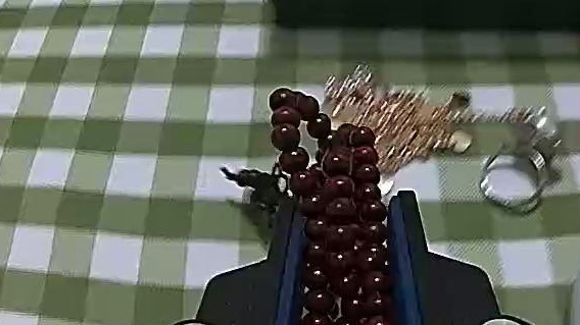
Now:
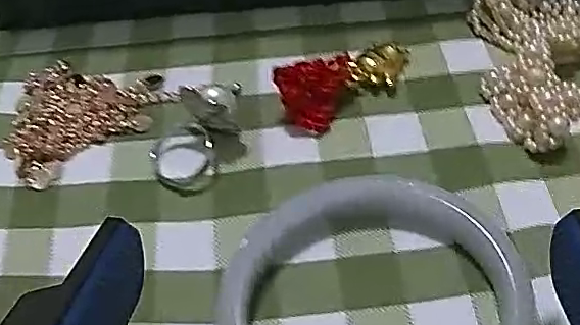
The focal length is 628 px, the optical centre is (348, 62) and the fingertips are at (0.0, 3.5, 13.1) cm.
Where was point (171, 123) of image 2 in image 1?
[490, 143]
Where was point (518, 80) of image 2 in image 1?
out of view
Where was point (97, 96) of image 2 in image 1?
[416, 111]
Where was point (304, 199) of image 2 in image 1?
out of view
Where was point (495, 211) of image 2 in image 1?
out of view
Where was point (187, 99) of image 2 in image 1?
[515, 123]
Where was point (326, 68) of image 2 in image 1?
out of view
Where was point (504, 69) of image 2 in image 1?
out of view
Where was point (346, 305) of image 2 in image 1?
out of view
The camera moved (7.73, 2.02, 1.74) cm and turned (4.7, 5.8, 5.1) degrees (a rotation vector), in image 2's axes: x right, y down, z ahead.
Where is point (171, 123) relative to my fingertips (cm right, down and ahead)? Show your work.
In image 1: (490, 143)
Lens distortion: small
With the camera's turn undone = (490, 143) rotated by (-4.7, -5.8, -5.1) degrees = (435, 184)
Parallax in x = 435 - 171 = 264 px
Pixels from centre = 435 - 348 = 87 px
Depth = (focal length * move right - pixels from centre * move ahead) / parallax = (628 * 7.73 - 87 * 1.74) / 264 = (4854.44 - 151.38) / 264 = 4703.06 / 264 = 17.8 cm
Right of the camera ~ -5.2 cm
Down from the camera ~ 1.8 cm
From the fingertips = (right, down, depth) - fingertips = (-5.2, 1.8, 17.8) - (0.0, 3.5, 13.1) = (-5.2, -1.7, 4.7) cm
Between the fingers? no
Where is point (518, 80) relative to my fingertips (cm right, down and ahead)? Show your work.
In image 1: out of view, so can't triangulate
Depth by eye ~ 17.4 cm
Right of the camera = (x - centre x) * depth / focal length = (518 - 348) * 17.4 / 628 = 4.7 cm
Down from the camera = (y - centre y) * depth / focal length = (80 - 62) * 17.4 / 628 = 0.5 cm
From the fingertips = (right, down, depth) - fingertips = (4.7, 0.5, 17.4) - (0.0, 3.5, 13.1) = (4.7, -3.0, 4.3) cm
Between the fingers? no
